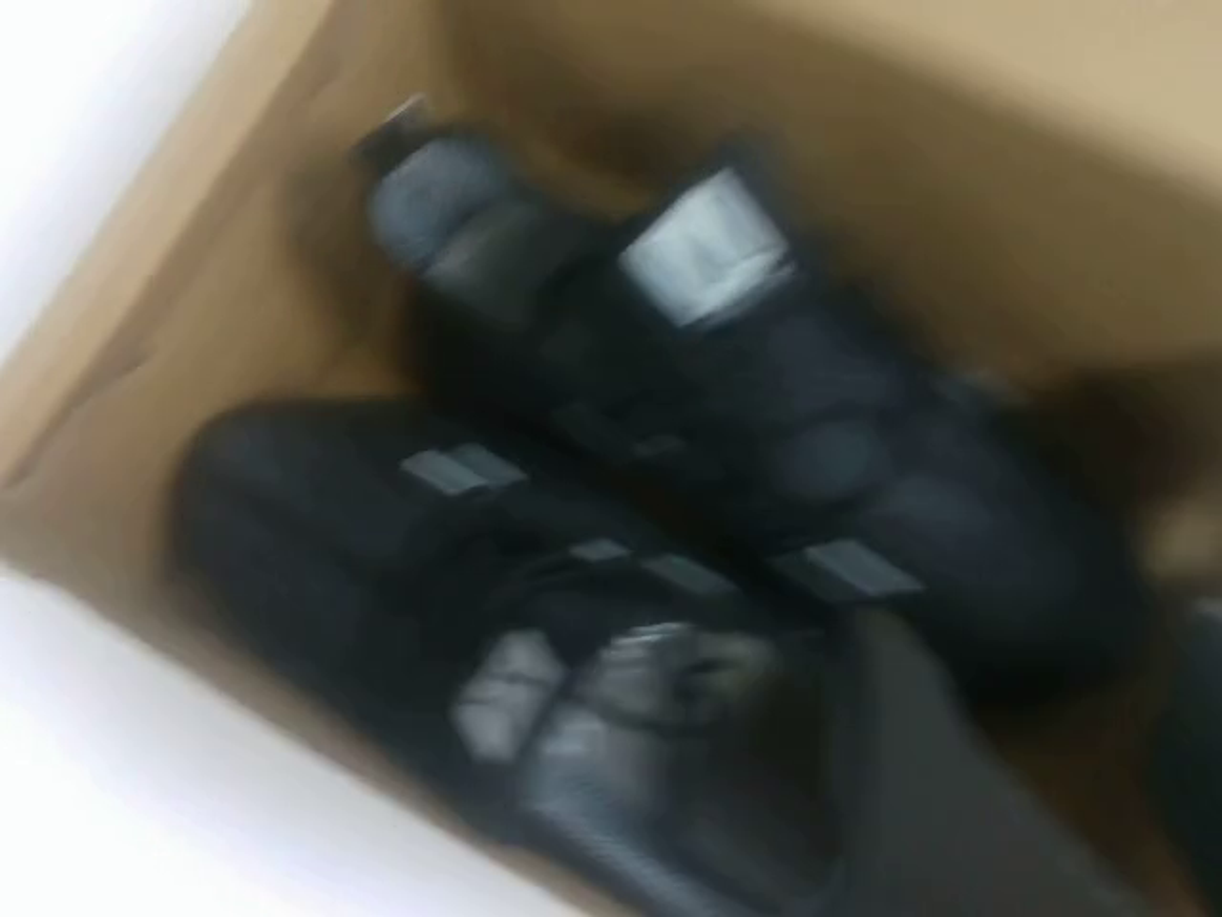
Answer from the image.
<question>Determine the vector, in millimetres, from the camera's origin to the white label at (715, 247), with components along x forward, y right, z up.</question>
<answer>(303, 32, 59)</answer>
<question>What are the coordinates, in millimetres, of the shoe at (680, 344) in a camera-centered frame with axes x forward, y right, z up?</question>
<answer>(317, 24, 35)</answer>
